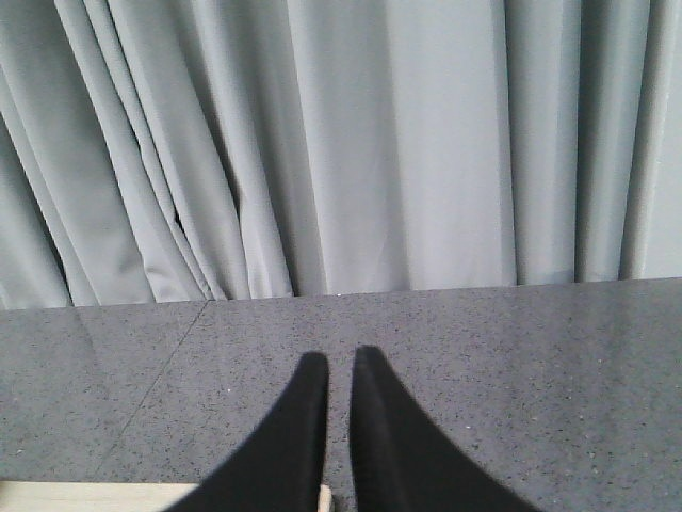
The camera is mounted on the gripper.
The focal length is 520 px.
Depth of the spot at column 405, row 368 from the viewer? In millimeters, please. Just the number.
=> 550
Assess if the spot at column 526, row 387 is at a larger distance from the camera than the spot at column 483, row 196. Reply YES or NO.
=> NO.
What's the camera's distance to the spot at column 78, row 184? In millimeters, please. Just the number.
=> 677
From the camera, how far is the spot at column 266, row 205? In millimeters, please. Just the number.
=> 664
